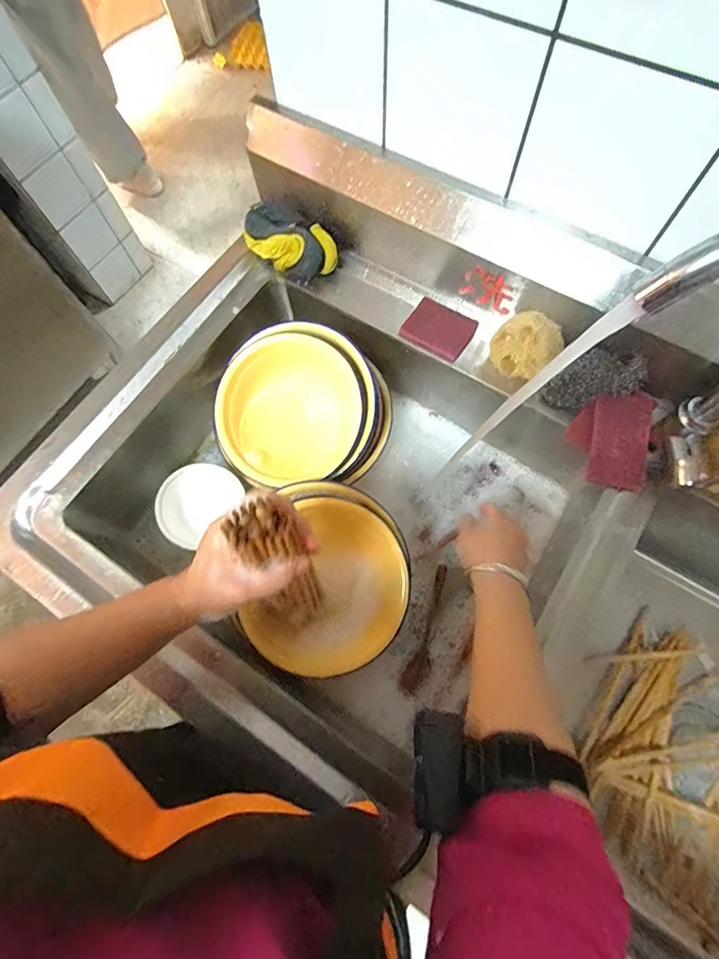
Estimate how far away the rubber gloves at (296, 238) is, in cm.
58.6
